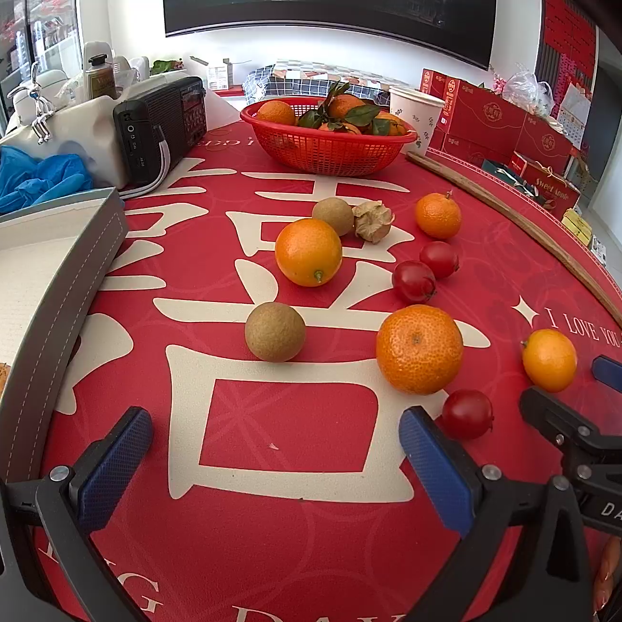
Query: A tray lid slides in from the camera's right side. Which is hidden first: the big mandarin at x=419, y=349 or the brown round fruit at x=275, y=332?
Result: the big mandarin
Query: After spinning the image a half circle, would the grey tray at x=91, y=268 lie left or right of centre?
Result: right
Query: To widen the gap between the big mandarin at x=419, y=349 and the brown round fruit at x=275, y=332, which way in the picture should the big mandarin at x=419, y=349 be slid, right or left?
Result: right
